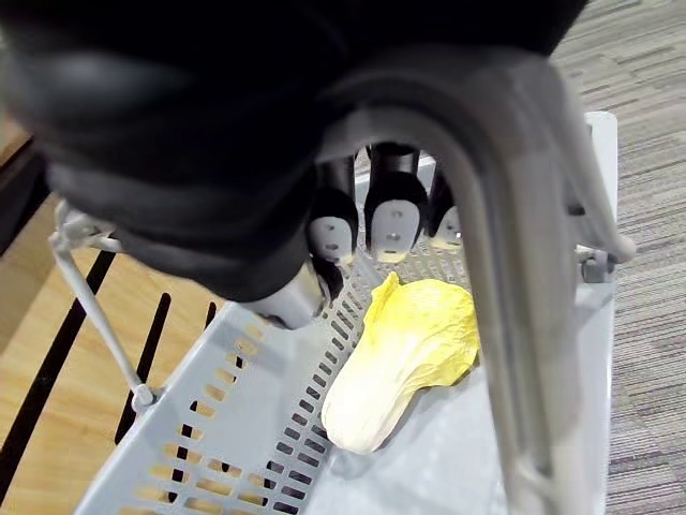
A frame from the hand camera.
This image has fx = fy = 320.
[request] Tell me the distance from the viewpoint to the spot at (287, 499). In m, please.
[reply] I'd estimate 0.282 meters.
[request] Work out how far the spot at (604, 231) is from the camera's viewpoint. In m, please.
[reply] Looks like 0.091 meters.
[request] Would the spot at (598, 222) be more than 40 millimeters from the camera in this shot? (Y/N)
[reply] Y
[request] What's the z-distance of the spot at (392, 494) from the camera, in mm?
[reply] I'd say 273 millimeters.
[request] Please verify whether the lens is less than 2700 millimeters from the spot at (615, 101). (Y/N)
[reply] Y
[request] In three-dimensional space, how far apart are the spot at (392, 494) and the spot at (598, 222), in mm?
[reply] About 278 millimeters.
